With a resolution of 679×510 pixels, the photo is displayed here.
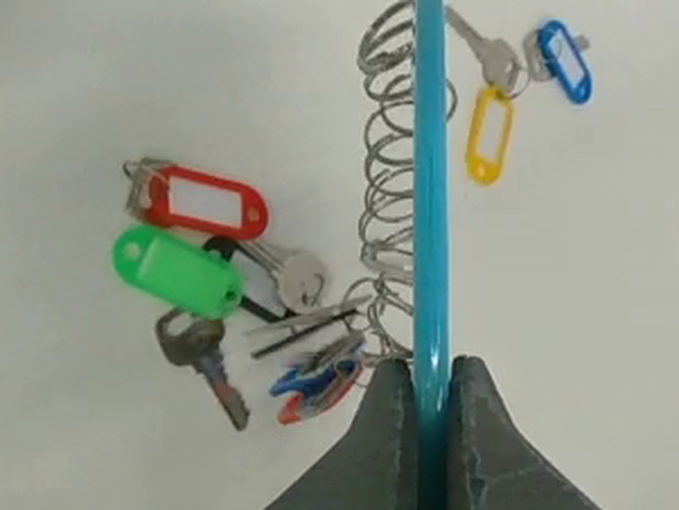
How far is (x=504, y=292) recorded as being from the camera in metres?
0.420

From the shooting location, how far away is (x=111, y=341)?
31.0 centimetres

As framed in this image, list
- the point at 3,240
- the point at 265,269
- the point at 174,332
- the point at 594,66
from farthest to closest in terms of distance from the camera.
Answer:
the point at 594,66
the point at 265,269
the point at 174,332
the point at 3,240

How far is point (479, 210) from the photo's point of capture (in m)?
0.414

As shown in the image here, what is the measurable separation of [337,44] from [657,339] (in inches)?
10.07

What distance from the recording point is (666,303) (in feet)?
1.624

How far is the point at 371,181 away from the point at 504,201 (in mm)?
86

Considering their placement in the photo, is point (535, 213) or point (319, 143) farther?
point (535, 213)

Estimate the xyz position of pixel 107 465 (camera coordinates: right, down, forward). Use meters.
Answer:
(-0.077, 0.071, 0.306)

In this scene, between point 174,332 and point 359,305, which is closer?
point 174,332

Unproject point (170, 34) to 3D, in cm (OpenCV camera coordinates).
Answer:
(-6.0, -8.0, 33.1)

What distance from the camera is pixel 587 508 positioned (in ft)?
0.271

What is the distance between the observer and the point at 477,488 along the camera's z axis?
8.8 cm

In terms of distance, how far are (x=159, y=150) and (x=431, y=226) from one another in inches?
8.03

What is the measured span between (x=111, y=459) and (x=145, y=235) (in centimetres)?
7.7

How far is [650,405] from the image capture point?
1.574ft

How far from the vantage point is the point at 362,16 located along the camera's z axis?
1.252 feet

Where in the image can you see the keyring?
(429, 181)
